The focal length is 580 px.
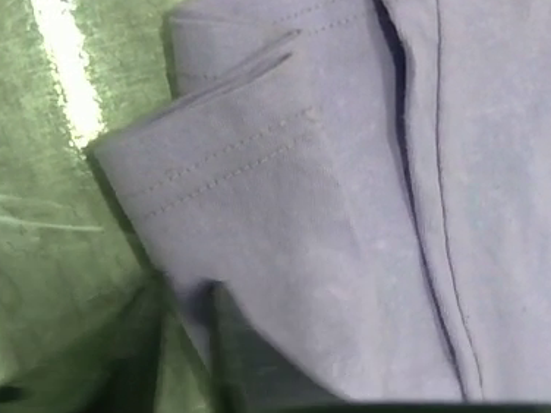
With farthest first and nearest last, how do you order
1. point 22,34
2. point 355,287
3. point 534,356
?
point 534,356, point 355,287, point 22,34

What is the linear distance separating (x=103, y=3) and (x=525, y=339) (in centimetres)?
18.3

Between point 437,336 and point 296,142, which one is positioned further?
point 437,336

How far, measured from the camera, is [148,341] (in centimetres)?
13.4

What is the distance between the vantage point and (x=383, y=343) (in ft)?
0.60

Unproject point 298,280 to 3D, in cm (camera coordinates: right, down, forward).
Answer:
(0.6, 2.0, 15.5)

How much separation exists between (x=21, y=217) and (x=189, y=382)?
0.223 ft

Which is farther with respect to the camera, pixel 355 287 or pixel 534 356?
pixel 534 356

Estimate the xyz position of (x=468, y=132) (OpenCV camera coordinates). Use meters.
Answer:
(0.060, -0.023, 0.188)

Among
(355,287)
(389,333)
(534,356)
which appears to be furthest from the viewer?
(534,356)

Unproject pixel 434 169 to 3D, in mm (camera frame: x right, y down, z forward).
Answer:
(49, -12, 186)

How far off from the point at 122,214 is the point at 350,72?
0.258ft

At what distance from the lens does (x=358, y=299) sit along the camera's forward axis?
0.543ft

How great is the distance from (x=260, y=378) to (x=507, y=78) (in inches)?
5.64

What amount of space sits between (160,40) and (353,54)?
0.06 metres

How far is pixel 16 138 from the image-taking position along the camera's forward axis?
136 mm

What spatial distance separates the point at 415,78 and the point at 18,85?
0.357 ft

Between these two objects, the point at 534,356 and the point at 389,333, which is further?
the point at 534,356

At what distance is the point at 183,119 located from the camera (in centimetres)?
14.0

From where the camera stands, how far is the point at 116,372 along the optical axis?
0.09m

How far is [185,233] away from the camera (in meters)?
0.14

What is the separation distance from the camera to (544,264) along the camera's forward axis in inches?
8.54

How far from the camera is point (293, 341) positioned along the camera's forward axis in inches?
6.22
